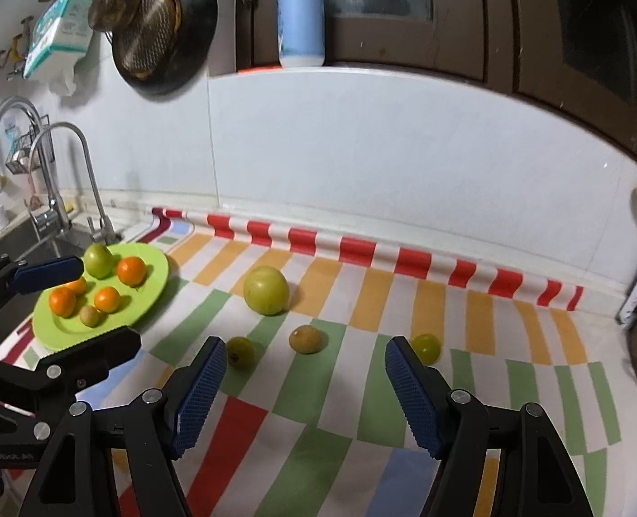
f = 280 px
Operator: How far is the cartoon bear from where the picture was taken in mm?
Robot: There isn't a cartoon bear in this view.
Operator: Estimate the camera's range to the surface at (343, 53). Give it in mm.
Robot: Roughly 308 millimetres.
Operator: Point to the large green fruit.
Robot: (266, 290)
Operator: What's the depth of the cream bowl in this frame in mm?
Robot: The camera can't see the cream bowl from here.
